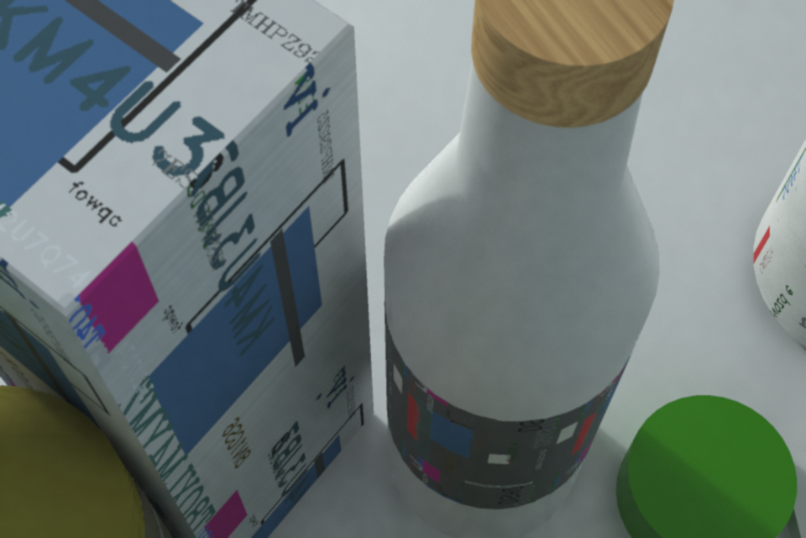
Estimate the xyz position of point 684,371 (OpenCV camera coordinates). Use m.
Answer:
(0.091, 0.033, 0.412)

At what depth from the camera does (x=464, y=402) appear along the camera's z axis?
0.280 meters

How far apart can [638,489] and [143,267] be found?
0.207 m

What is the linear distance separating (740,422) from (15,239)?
0.246 m

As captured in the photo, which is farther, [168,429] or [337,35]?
[168,429]

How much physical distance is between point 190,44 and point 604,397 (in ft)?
0.436

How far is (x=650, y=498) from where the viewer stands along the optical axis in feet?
1.213

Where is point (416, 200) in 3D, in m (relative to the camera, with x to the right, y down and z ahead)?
(0.003, -0.014, 0.261)

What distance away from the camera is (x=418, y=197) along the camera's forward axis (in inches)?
10.21

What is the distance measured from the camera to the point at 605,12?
0.190 metres

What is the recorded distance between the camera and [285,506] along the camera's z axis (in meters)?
0.383

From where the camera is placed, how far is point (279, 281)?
10.42 inches

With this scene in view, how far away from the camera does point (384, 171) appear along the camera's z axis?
1.456 feet

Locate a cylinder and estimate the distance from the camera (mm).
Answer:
(706, 473), 373 mm

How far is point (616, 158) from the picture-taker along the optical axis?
218 mm

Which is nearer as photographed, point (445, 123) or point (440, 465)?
point (440, 465)

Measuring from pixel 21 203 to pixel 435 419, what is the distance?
12.7cm

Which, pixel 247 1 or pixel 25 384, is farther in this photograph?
pixel 25 384
